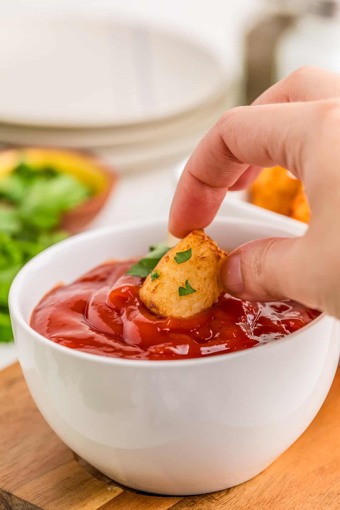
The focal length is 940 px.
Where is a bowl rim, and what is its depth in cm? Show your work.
Pixel: (128, 361)
Edge pixels: (10, 290), (327, 318)
Size in the image = √((327 - 10)² + (318 - 290)²) = 318 px
Actual size ≈ 9.0 cm
Depth = focal length × actual size / size in the image = 940 × 9.0 / 318 = 26.6 cm
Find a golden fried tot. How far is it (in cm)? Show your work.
Pixel: (185, 278)
Edge pixels: (154, 312), (215, 243)
Size in the image = √((215 - 154)² + (312 - 243)²) = 92 px
Actual size ≈ 2.8 cm
Depth = focal length × actual size / size in the image = 940 × 2.8 / 92 = 28.6 cm
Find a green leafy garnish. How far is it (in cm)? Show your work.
Pixel: (149, 261)
Edge pixels: (132, 276), (166, 244)
Size in the image = √((166 - 132)² + (276 - 244)²) = 47 px
Actual size ≈ 1.5 cm
Depth = focal length × actual size / size in the image = 940 × 1.5 / 47 = 30.0 cm
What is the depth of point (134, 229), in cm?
33.6
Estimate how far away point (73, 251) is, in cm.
32.3
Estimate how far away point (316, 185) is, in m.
0.23
